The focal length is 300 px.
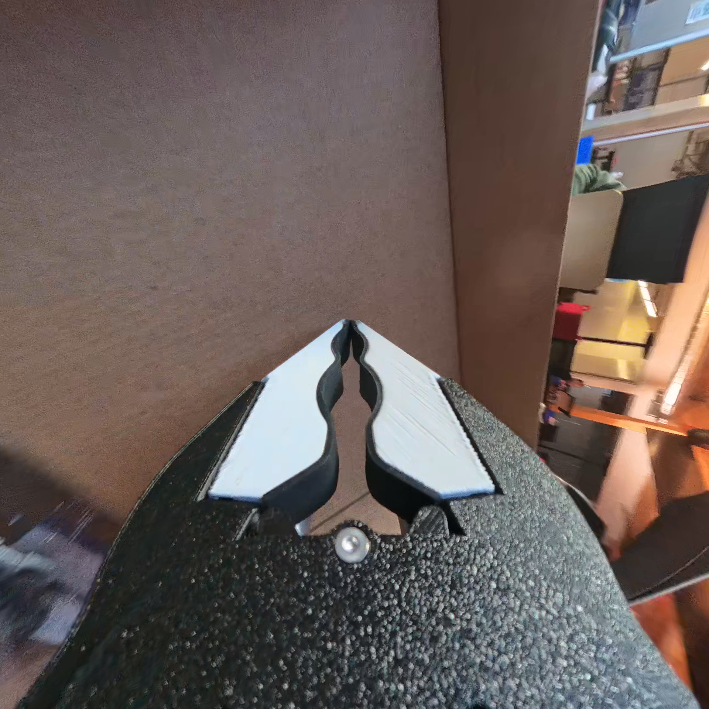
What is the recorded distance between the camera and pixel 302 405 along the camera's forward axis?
8.6 centimetres

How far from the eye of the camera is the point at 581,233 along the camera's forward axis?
3.708 feet

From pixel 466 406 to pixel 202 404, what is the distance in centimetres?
12.1

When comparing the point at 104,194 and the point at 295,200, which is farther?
the point at 295,200

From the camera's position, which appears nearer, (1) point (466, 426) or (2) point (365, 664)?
(2) point (365, 664)

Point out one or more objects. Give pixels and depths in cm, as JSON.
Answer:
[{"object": "red box", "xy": [569, 320], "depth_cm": 339.6}, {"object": "plain brown panel", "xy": [211, 173], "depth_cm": 11.2}]

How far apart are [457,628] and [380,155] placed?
0.169 meters

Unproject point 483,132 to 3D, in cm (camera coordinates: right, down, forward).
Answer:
(6.4, -11.1, 14.8)

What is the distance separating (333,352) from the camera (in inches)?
4.37

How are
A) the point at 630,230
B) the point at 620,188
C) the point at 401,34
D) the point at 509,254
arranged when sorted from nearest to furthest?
the point at 401,34
the point at 509,254
the point at 630,230
the point at 620,188

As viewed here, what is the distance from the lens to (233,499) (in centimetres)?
6.3

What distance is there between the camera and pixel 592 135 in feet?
14.527

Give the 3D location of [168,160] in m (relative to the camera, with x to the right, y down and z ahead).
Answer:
(-0.065, -0.068, 0.105)

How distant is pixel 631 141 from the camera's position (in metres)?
4.351

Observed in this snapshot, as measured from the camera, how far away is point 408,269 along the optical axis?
176 mm

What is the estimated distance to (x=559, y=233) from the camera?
152 millimetres

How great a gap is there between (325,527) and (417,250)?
0.205 metres

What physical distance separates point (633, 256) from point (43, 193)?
4.512 feet
